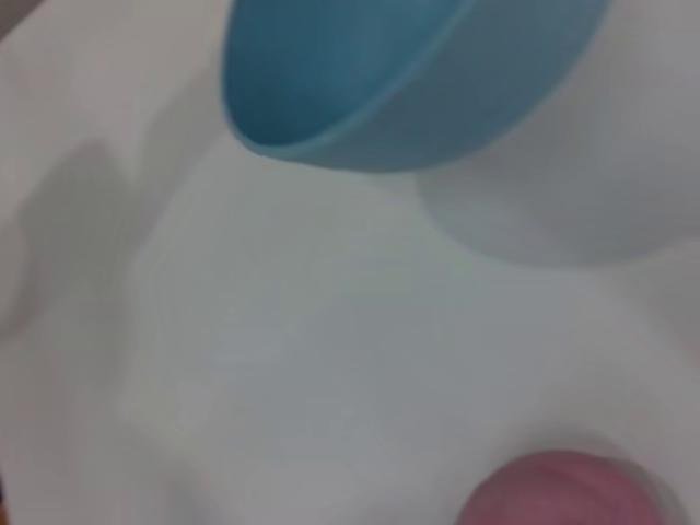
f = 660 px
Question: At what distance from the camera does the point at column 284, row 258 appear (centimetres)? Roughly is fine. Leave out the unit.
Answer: 32

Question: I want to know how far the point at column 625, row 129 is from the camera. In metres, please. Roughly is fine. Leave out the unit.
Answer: 0.27

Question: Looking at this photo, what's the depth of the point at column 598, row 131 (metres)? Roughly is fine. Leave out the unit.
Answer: 0.28

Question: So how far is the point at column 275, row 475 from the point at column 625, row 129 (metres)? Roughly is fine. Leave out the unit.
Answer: 0.20

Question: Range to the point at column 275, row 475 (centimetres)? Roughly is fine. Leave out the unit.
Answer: 27

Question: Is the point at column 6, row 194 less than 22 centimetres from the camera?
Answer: no

